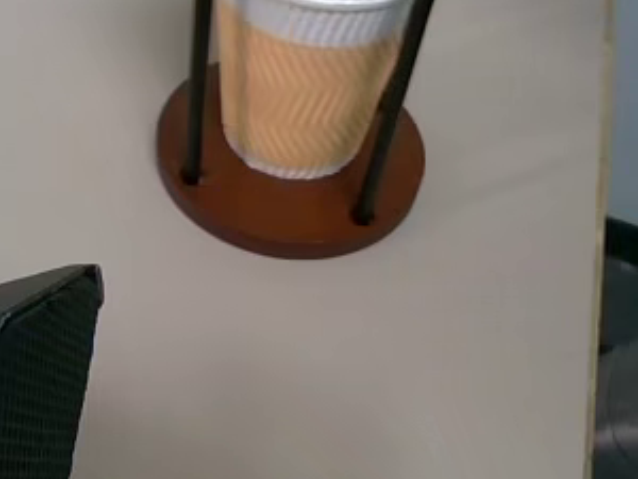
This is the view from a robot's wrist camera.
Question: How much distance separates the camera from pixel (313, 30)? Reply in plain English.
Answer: Relative to the camera, pixel (313, 30) sits at a depth of 0.256 m.

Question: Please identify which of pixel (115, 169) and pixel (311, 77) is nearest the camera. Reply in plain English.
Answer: For pixel (115, 169) versus pixel (311, 77), closer to the camera is pixel (311, 77).

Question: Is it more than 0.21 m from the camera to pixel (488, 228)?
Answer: yes

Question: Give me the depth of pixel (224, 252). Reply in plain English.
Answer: Measured from the camera, pixel (224, 252) is 0.303 m away.

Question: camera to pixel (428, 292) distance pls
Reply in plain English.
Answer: From where the picture was taken, pixel (428, 292) is about 0.306 m away.

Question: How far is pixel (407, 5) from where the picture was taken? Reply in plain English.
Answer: Along the camera's viewing axis, pixel (407, 5) is 0.254 m out.

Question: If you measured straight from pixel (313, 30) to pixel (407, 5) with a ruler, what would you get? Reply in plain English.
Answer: The segment joining pixel (313, 30) and pixel (407, 5) has a length of 0.029 m.

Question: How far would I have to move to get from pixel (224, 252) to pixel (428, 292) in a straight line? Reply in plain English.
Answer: distance from pixel (224, 252) to pixel (428, 292) is roughly 0.075 m

